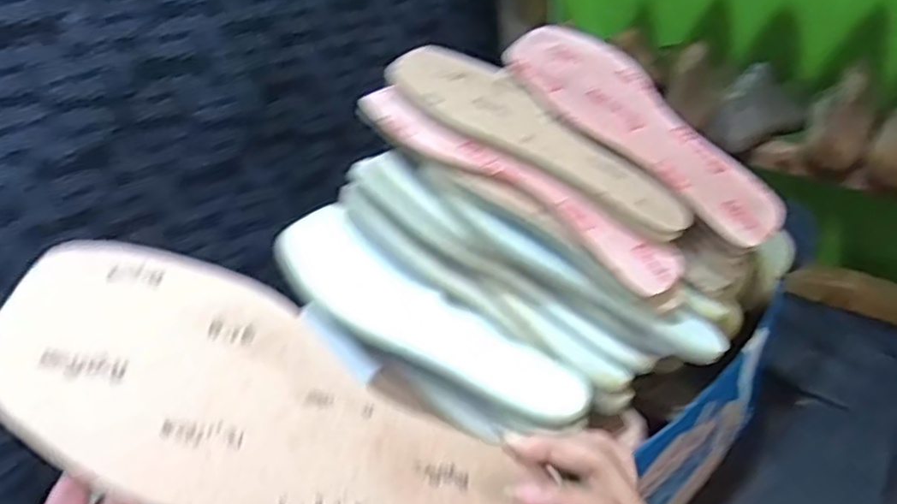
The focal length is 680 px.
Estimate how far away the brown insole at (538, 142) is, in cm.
47.5
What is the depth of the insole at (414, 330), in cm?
44.0
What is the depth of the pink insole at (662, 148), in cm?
50.4
